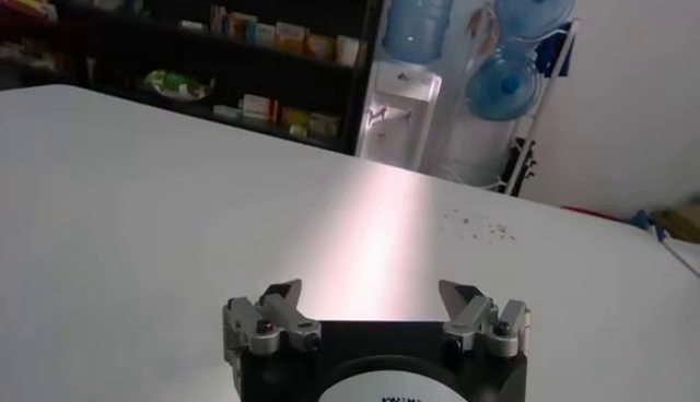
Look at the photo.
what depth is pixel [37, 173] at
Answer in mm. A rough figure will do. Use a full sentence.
Measured from the camera, pixel [37, 173] is 440 mm away.
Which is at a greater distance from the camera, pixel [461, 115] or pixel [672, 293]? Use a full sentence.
Depth comparison of pixel [461, 115] and pixel [672, 293]: the farther is pixel [461, 115].
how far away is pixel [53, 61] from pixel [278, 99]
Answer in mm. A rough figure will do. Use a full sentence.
The actual distance between pixel [278, 99] and pixel [53, 61] is close to 1376 mm.
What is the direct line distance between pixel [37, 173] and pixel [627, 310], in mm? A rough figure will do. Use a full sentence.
Measured point to point, pixel [37, 173] and pixel [627, 310] are 727 mm apart.
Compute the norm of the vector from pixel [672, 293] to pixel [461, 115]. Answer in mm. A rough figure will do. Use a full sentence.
Pixel [672, 293] and pixel [461, 115] sit about 1496 mm from each other.
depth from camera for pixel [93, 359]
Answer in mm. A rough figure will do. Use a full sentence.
The depth of pixel [93, 359] is 245 mm.
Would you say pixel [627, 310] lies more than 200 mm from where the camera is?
yes
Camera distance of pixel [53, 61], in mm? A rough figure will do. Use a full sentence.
In camera coordinates, pixel [53, 61] has a depth of 2081 mm.
